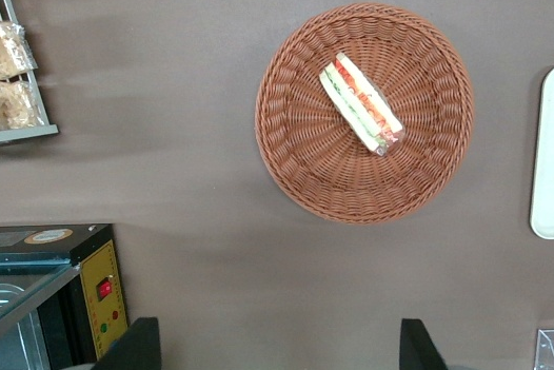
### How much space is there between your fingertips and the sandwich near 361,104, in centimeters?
38.7

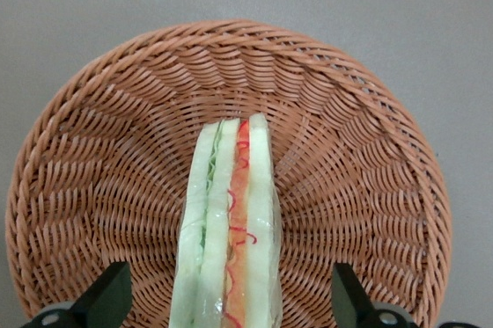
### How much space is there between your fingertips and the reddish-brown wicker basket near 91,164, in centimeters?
15.4

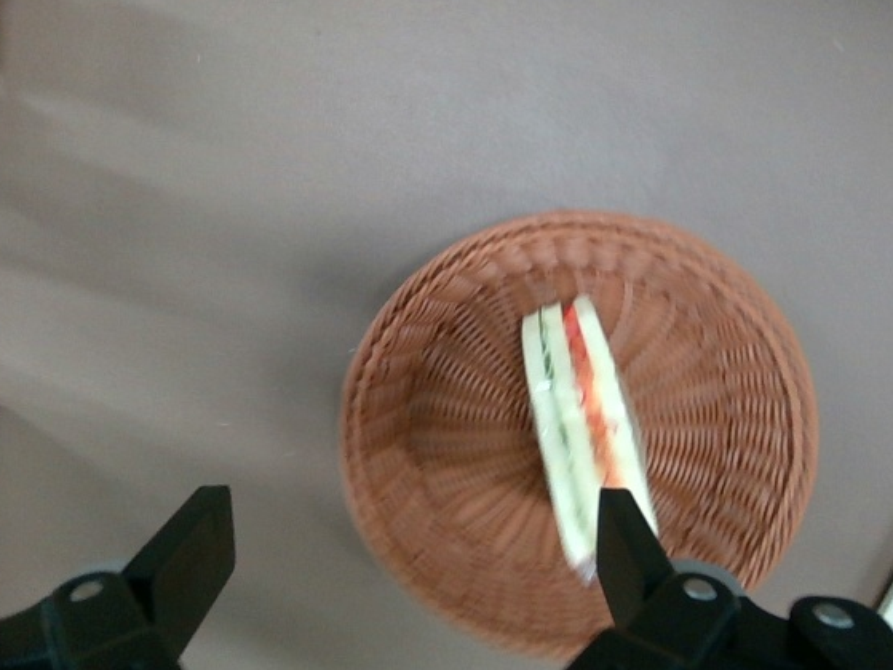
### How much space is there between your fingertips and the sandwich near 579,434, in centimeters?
19.4

